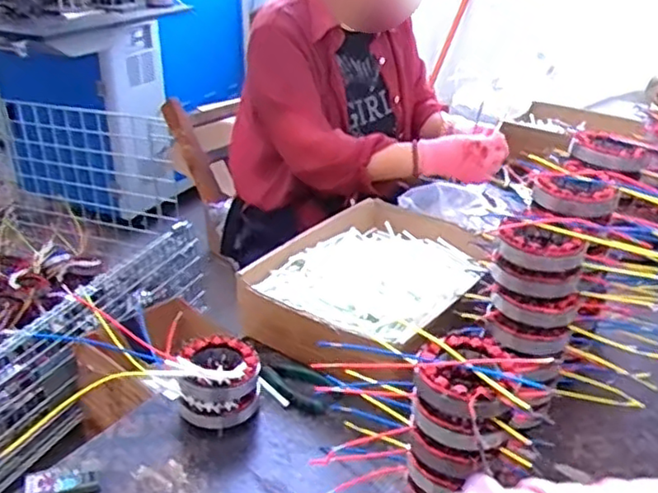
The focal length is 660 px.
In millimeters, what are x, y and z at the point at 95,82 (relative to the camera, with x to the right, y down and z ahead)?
(-730, -514, 2049)

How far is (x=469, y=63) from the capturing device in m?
1.875

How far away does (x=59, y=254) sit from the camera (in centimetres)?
164.9

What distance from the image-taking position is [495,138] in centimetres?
105.4

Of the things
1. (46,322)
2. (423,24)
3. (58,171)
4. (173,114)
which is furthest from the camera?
(423,24)

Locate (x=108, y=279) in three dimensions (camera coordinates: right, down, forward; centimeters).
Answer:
(-48.0, 7.1, 142.9)

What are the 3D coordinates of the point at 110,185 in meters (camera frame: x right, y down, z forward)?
(-0.566, -0.157, 1.702)

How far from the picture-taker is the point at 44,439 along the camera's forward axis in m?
1.226

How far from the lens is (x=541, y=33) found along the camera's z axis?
1.893 metres

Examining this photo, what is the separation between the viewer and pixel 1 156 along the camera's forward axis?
71.85 inches

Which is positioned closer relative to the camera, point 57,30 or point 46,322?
point 46,322

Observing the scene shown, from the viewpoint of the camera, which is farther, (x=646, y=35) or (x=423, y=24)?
(x=423, y=24)

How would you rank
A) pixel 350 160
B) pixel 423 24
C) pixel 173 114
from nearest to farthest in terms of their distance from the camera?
pixel 350 160, pixel 173 114, pixel 423 24

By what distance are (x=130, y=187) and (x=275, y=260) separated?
101.1 centimetres

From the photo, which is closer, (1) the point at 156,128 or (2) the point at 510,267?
(2) the point at 510,267

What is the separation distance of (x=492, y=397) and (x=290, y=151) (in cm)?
73.7

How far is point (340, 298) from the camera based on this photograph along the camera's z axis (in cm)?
78.3

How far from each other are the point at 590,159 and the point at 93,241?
4.459 feet

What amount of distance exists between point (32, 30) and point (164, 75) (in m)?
0.581

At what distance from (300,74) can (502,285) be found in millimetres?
619

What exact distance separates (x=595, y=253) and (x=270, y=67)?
2.175 ft

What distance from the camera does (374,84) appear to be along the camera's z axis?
48.24 inches

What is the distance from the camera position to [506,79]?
5.692ft
